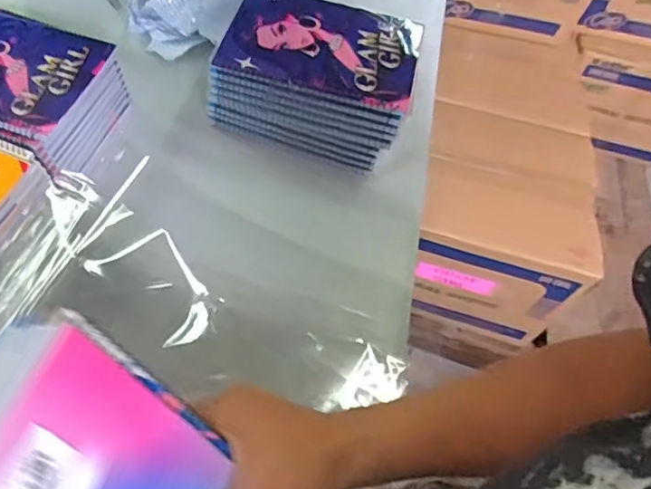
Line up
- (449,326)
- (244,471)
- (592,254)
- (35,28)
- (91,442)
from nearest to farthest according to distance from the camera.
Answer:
1. (91,442)
2. (244,471)
3. (35,28)
4. (592,254)
5. (449,326)

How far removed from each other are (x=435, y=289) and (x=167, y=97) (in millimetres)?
724

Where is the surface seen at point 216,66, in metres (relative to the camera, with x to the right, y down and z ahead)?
(-0.111, -0.182, 0.541)

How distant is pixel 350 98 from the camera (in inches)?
21.43

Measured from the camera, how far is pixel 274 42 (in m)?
0.56

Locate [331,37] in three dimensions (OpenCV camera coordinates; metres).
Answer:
(0.005, -0.220, 0.578)

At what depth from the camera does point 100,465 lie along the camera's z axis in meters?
0.26

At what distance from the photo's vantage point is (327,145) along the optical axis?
607 mm

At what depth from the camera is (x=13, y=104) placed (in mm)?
475

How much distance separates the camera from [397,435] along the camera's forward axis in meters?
0.37

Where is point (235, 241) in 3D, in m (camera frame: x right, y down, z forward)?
(-0.092, -0.005, 0.558)

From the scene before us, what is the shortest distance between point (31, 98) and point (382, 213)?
0.38 metres

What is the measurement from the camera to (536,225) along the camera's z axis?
106.8 centimetres

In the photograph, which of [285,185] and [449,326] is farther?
[449,326]

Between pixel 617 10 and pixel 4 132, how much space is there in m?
1.34

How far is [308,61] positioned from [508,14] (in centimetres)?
94.0

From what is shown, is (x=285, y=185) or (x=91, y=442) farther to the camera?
(x=285, y=185)

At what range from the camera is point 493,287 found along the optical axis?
3.756ft

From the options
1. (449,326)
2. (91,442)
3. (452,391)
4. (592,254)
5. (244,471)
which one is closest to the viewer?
(91,442)

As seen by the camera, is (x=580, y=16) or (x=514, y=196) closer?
(x=514, y=196)

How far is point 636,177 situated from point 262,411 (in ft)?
4.96

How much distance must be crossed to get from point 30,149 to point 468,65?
3.372 ft

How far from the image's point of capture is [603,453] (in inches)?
10.88
